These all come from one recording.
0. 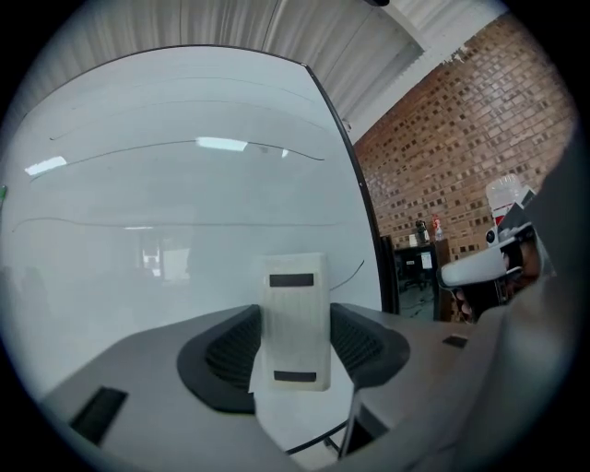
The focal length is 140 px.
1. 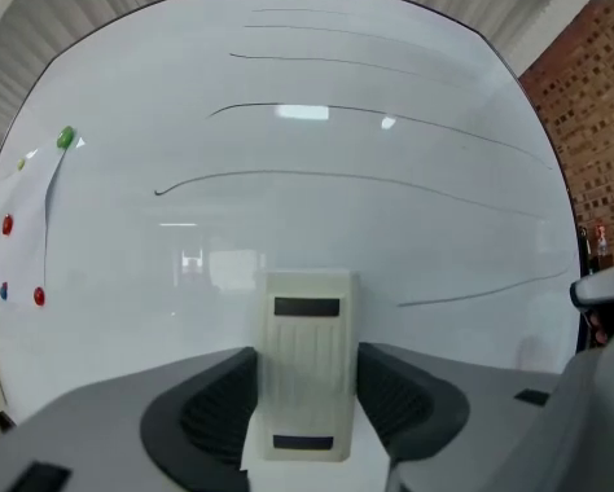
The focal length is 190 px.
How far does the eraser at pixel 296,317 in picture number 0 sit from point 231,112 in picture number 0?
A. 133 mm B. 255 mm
B

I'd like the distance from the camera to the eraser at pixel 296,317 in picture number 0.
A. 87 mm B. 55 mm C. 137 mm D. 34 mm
A

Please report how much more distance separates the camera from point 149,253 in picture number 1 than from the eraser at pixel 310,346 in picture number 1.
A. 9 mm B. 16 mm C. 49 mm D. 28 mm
C

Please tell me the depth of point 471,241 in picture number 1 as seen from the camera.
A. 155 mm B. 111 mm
A

